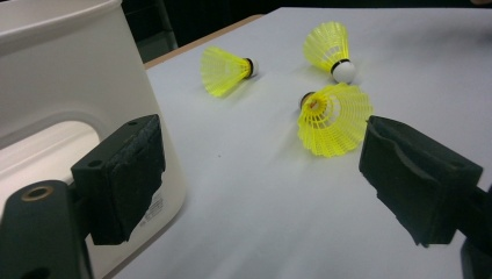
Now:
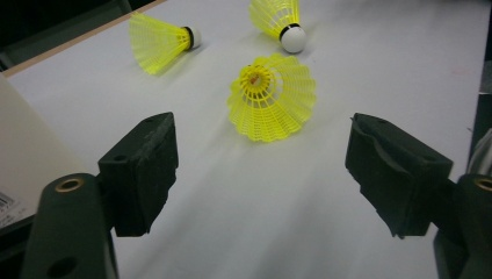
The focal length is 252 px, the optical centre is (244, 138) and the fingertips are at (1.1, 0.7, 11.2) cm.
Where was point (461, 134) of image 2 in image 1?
out of view
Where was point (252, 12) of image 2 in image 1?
[306, 48]
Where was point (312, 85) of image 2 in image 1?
[369, 110]
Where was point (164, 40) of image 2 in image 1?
[228, 68]
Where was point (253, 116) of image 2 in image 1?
[314, 135]
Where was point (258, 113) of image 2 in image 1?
[317, 132]
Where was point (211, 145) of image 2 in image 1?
[276, 158]
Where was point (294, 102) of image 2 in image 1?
[350, 125]
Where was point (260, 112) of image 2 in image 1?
[319, 132]
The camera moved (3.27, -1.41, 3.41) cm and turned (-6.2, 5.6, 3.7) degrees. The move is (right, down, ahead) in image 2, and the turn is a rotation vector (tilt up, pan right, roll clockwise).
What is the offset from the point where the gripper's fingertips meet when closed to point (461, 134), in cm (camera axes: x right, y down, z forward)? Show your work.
Same point in image 1: out of view, so can't triangulate
Estimated depth ≈ 17.3 cm
Right of the camera = (x − centre x) × depth ÷ focal length = (461 − 244) × 17.3 ÷ 252 = 14.9 cm
Down from the camera = (y − centre y) × depth ÷ focal length = (134 − 138) × 17.3 ÷ 252 = -0.3 cm
Offset = (right, down, depth) − fingertips = (14.9, -0.3, 17.3) − (1.1, 0.7, 11.2) = (13.8, -1.0, 6.1) cm
Between the fingers? no
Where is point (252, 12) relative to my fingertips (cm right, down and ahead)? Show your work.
Same point in image 1: (306, 48)
Lens distortion: small
With the camera's turn undone = (306, 48) rotated by (6.2, -5.6, -3.7) degrees = (276, 15)
Shift in x = 276 − 252 = 24 px
Pixels from centre = 276 − 244 = 32 px
Depth = (focal length × move right − pixels from centre × move ahead) ÷ shift = (252 × 3.27 − 32 × 3.41) ÷ 24 = (824.04 − 109.12) ÷ 24 = 714.92 ÷ 24 = 29.8 cm
Right of the camera ≈ 0.9 cm
Down from the camera ≈ -15.1 cm
Offset = (right, down, depth) − fingertips = (0.9, -15.1, 29.8) − (1.1, 0.7, 11.2) = (-0.2, -15.8, 18.6) cm
Between the fingers? no
